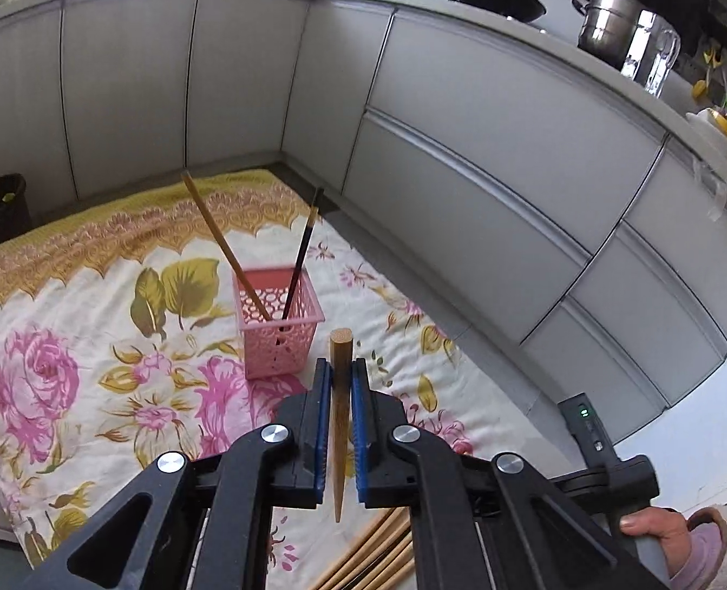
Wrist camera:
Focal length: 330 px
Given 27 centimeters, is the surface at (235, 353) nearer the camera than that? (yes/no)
No.
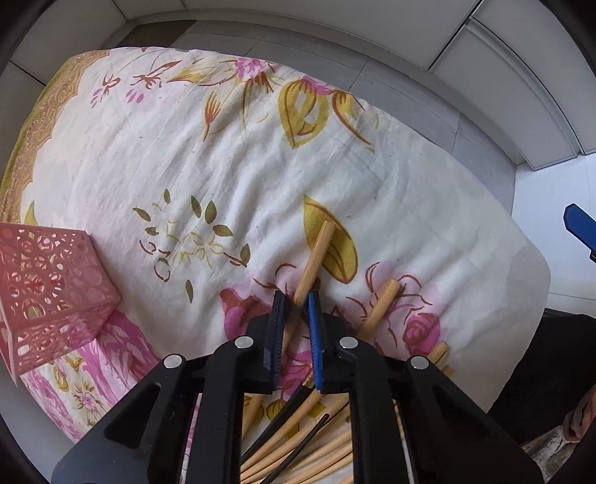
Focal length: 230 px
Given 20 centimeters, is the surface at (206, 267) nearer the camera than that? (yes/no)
Yes.
